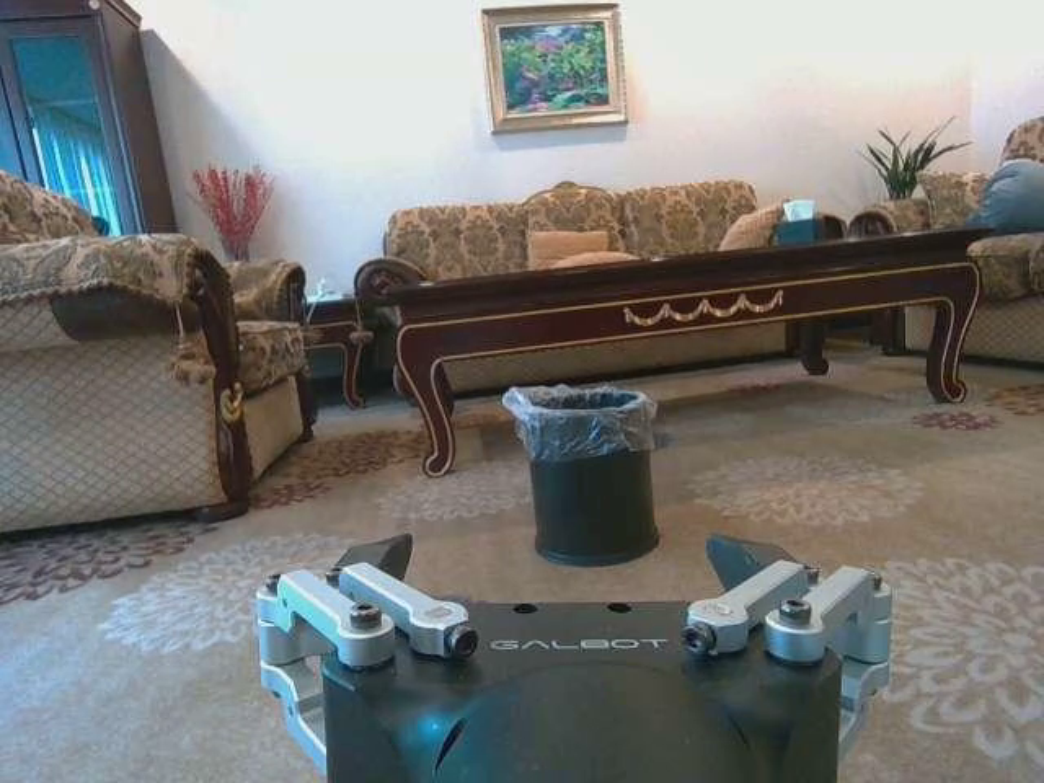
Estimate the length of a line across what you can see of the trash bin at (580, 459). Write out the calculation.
True size ≈ 33.7 cm
Endpoints: (578, 388), (583, 564)
Size in pixels = √((583 − 578)² + (564 − 388)²) = 176 px
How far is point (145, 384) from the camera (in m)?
1.441
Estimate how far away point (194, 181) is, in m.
3.516
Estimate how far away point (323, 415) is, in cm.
293.9
